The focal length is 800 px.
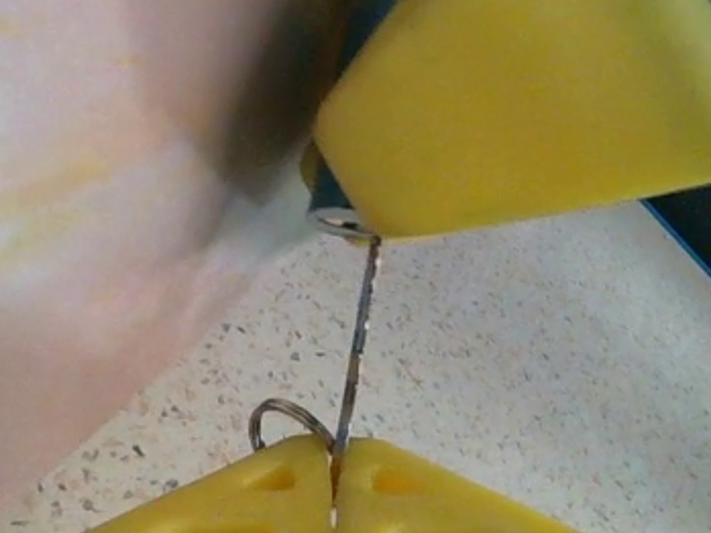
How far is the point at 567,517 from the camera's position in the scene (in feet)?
1.013

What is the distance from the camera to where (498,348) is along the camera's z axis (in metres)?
0.354

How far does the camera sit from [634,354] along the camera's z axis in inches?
17.85

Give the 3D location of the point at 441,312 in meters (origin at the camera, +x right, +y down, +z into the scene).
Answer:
(0.036, 0.019, 0.339)

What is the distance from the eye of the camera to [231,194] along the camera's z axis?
0.289 ft

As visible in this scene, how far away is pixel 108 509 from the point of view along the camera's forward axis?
0.184m

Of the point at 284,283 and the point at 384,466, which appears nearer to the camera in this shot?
the point at 384,466

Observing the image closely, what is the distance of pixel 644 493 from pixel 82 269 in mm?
342

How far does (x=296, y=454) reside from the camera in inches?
3.43

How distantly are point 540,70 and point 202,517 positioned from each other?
0.051m

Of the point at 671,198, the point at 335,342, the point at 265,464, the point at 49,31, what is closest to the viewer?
the point at 49,31

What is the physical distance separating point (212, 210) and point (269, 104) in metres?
0.013

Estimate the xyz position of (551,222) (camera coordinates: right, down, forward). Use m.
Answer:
(0.121, -0.028, 0.495)

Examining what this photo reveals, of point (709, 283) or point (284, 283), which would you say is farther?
point (709, 283)

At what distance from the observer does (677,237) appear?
697 mm

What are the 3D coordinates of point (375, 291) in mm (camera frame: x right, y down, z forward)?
(8, 9, 315)

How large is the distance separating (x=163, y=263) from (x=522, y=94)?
4.0 centimetres

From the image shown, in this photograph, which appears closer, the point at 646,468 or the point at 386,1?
the point at 386,1

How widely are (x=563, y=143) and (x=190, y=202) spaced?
0.037 m

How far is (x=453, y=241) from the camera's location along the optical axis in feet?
1.276

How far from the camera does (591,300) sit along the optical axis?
46.2cm

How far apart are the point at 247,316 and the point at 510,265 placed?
198 millimetres

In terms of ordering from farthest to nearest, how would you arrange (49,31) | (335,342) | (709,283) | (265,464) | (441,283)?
1. (709,283)
2. (441,283)
3. (335,342)
4. (265,464)
5. (49,31)
